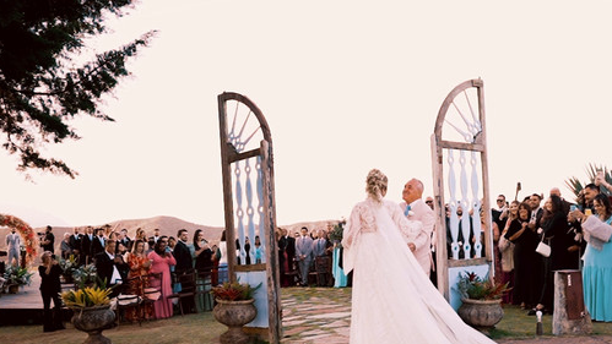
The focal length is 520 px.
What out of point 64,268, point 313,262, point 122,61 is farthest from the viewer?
point 313,262

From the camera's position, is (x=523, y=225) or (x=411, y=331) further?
(x=523, y=225)

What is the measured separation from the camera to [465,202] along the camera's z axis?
6.85m

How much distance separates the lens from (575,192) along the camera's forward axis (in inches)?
484

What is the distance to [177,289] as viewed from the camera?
12039 mm

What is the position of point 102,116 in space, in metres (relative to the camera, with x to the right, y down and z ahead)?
(-3.85, -1.02, 10.61)

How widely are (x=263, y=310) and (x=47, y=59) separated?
5448 millimetres

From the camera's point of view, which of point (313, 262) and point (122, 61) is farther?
point (313, 262)

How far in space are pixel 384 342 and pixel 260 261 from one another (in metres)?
2.51

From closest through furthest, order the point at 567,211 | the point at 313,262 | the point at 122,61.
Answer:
the point at 567,211
the point at 122,61
the point at 313,262

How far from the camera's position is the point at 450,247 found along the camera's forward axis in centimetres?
683

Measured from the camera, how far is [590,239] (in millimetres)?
7238

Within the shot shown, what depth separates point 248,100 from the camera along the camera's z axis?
276 inches

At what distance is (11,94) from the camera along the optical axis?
30.7 feet

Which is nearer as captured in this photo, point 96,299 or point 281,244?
point 96,299

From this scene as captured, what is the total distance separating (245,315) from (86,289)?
244 cm

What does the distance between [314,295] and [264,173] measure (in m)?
7.62

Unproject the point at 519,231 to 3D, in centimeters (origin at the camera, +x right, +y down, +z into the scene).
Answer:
(381, 107, 889)

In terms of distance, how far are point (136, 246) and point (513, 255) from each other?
330 inches

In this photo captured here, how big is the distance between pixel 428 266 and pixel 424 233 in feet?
1.63

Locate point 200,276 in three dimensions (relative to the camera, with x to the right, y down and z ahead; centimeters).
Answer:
(-241, 245, 1225)

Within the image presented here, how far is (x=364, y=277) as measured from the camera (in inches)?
214

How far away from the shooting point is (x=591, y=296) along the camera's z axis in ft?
24.0
